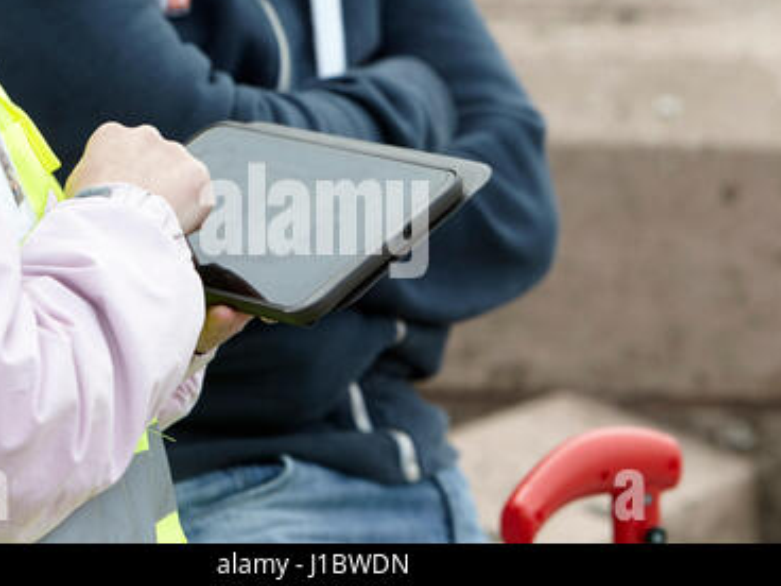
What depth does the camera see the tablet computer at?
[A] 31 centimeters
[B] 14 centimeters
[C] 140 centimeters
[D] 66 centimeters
C
